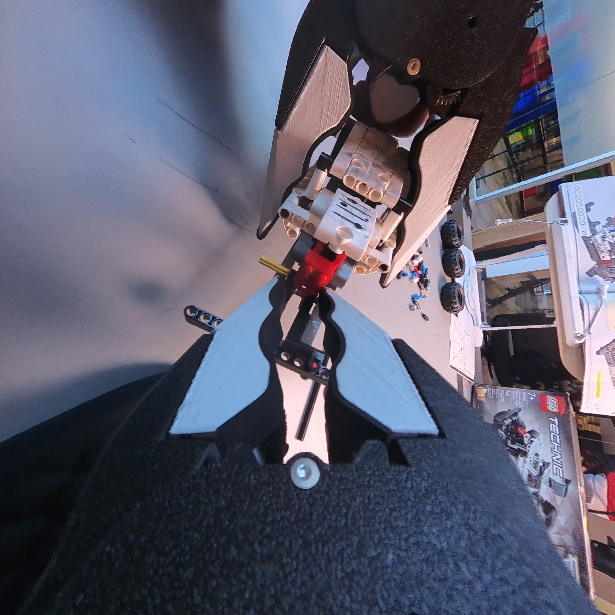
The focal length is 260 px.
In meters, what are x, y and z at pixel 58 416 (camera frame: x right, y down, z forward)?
(-0.107, 0.047, 0.111)

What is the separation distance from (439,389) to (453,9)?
0.152 meters

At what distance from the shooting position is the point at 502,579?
3.9cm

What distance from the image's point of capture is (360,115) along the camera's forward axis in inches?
6.37

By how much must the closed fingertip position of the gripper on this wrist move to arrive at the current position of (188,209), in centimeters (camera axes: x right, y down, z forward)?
(-7.5, -4.8, 1.0)

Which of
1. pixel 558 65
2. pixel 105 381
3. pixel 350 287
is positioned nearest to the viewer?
pixel 105 381

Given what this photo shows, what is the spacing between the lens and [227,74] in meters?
0.193

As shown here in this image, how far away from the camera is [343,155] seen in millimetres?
140

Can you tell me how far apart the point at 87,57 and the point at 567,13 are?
19.004ft

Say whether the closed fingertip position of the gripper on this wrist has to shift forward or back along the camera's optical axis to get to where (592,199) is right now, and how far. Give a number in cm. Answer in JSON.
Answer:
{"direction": "forward", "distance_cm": 27.4}

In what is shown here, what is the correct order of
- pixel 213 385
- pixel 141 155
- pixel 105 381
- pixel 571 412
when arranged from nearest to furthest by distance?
pixel 213 385, pixel 105 381, pixel 141 155, pixel 571 412

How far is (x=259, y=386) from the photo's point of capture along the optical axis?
74mm

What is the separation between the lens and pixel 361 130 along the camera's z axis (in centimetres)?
15.6

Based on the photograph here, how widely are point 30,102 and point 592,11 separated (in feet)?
18.693

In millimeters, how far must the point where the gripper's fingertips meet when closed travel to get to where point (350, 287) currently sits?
131

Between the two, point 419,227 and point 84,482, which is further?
point 419,227

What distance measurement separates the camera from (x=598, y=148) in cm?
288.4

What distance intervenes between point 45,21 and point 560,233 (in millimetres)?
626

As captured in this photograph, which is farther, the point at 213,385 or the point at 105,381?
the point at 105,381

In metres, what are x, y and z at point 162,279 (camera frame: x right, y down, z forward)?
(-0.084, -0.016, 0.149)

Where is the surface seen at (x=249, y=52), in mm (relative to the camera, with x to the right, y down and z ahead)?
(-47, -207, 209)

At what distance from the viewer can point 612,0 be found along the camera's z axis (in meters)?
2.936

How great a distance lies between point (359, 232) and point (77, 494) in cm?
15.9

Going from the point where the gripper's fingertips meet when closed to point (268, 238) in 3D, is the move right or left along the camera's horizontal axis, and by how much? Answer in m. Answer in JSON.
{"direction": "left", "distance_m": 0.031}

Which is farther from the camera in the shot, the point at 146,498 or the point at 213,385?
the point at 213,385

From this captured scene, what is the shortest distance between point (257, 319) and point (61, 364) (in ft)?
0.311

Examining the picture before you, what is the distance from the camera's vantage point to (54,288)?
0.117 meters
